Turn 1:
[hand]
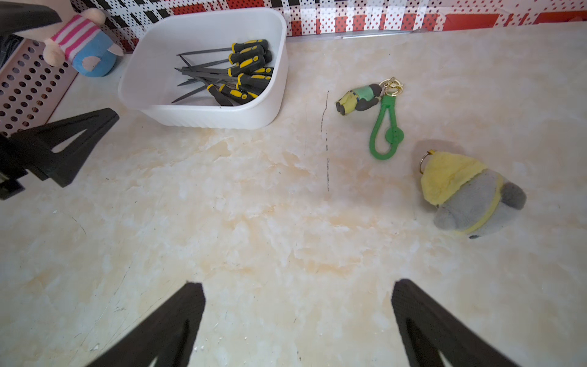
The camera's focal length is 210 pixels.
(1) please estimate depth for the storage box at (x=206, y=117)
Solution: about 0.287 meters
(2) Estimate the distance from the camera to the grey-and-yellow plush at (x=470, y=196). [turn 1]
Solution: about 0.184 meters
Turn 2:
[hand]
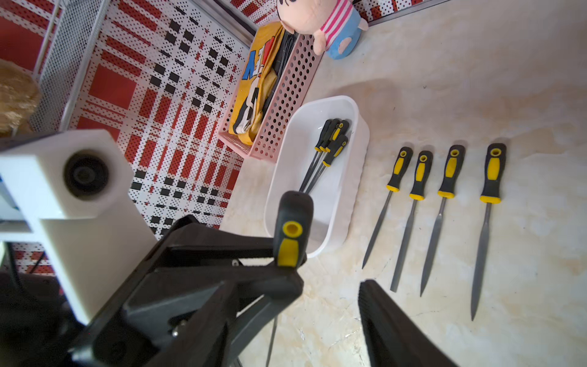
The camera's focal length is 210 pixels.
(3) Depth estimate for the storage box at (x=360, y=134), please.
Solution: about 0.315 meters
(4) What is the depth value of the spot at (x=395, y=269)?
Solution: about 0.271 meters
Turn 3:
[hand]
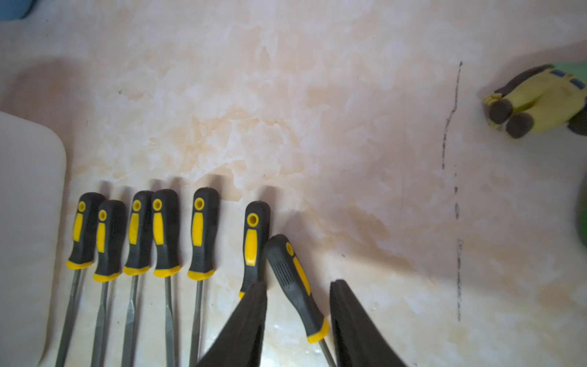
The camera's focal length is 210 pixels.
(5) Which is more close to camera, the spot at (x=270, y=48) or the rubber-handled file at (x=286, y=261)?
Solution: the rubber-handled file at (x=286, y=261)
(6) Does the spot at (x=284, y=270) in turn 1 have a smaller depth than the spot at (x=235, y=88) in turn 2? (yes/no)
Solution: yes
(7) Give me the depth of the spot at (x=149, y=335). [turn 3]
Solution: about 0.163 meters
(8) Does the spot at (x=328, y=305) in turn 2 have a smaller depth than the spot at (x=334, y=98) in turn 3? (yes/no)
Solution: no
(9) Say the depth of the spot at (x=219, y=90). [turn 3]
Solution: about 0.174 meters
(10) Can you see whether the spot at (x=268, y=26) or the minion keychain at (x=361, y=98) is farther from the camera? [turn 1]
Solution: the spot at (x=268, y=26)
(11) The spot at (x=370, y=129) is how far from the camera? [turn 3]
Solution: about 0.141 meters
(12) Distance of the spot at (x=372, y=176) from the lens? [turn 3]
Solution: about 0.137 meters
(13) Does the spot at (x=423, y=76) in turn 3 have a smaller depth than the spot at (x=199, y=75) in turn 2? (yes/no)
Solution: yes
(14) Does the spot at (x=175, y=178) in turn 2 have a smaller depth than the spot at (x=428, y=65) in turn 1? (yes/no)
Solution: no
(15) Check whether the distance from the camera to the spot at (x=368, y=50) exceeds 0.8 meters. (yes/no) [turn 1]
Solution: no
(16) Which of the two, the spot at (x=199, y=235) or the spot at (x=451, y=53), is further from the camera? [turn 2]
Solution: the spot at (x=451, y=53)
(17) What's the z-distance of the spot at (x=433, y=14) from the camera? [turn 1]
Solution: about 0.323 meters
